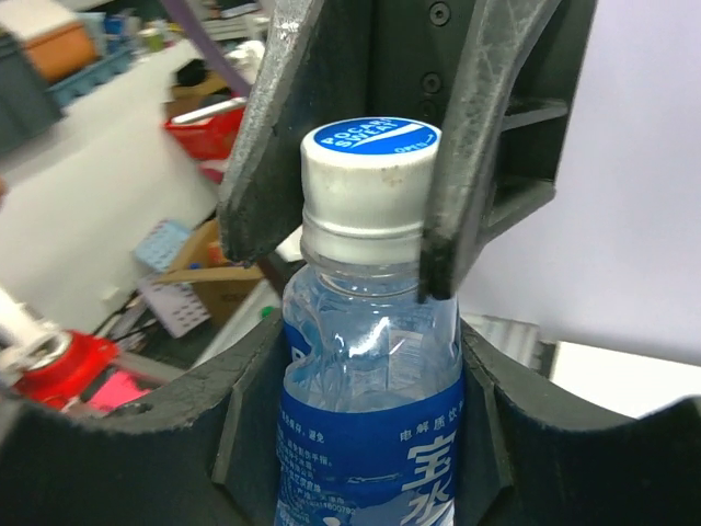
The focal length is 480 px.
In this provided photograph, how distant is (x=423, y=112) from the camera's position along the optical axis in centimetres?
14.2

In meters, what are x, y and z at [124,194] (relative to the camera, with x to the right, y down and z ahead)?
(-1.102, -0.335, 2.377)

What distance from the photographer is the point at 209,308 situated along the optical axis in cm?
154.3

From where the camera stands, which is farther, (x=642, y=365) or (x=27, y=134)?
(x=27, y=134)

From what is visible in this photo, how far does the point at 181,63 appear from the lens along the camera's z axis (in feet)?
8.498

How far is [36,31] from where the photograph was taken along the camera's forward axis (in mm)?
2005

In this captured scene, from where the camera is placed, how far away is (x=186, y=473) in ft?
0.208

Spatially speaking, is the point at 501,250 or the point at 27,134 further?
the point at 27,134

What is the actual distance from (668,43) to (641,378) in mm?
464

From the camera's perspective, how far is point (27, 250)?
2.050 metres

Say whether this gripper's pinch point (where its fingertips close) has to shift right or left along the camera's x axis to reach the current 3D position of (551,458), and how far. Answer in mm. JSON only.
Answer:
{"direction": "right", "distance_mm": 19}

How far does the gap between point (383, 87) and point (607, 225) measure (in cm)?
54.6

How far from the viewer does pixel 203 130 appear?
2.494 meters

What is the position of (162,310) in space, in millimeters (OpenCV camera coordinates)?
(-852, 217, 2210)

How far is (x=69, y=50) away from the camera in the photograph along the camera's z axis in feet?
6.898

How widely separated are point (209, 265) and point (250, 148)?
151.8cm

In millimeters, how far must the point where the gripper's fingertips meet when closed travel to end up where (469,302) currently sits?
695

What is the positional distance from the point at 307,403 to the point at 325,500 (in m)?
0.022

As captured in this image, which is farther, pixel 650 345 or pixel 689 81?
pixel 650 345

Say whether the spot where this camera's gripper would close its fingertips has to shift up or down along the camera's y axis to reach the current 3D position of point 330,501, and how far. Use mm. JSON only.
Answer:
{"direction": "down", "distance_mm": 34}

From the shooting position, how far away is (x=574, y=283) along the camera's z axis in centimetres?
67.5

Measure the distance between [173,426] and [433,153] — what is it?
0.061 metres

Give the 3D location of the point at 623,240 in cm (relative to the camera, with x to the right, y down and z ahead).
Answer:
(35.3, -2.9, 59.1)

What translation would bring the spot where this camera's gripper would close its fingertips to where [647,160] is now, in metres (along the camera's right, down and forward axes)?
(0.327, -0.133, 0.361)

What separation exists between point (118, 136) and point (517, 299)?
2.201 metres

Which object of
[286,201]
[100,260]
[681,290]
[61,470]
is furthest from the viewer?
[100,260]

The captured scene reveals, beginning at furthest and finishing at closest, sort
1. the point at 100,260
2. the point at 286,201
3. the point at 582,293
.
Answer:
the point at 100,260
the point at 582,293
the point at 286,201
